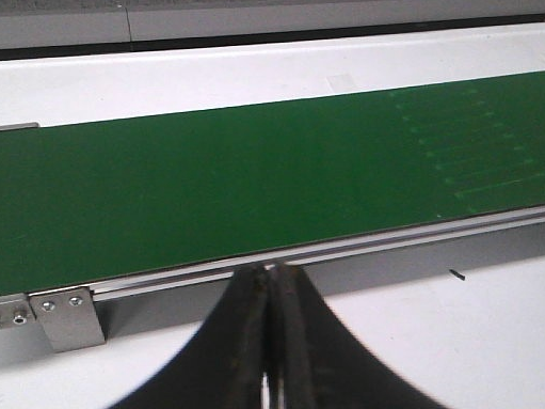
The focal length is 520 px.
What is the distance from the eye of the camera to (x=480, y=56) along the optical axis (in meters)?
0.63

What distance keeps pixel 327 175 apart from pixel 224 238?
95 millimetres

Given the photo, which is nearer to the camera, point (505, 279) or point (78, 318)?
point (78, 318)

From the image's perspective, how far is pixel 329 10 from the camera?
24.09 inches

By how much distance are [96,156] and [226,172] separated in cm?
9.8

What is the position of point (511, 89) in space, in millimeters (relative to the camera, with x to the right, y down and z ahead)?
(214, -104, 471)

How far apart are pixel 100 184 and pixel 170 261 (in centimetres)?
8.6

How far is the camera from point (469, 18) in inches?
26.39

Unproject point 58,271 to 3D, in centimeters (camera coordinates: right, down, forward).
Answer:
(-12.9, 4.0, 31.8)

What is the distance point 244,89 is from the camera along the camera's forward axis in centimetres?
56.2

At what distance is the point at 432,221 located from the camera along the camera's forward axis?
362mm

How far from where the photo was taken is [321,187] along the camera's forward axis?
1.243 ft

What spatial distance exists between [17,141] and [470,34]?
54.6 centimetres

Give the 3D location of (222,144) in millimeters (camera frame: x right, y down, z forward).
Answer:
(-39, -46, 403)

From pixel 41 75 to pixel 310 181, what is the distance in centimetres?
34.5

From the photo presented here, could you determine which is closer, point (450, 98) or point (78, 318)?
point (78, 318)

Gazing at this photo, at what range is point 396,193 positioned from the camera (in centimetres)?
37.8

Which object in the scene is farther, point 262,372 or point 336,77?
point 336,77

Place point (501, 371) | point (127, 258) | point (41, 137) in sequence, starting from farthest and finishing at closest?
point (41, 137) → point (501, 371) → point (127, 258)

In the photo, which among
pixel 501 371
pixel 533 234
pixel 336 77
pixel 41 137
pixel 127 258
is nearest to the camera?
pixel 127 258

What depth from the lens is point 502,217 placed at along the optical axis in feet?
1.23

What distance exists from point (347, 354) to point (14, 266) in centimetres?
29.1

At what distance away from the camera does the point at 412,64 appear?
24.07 inches
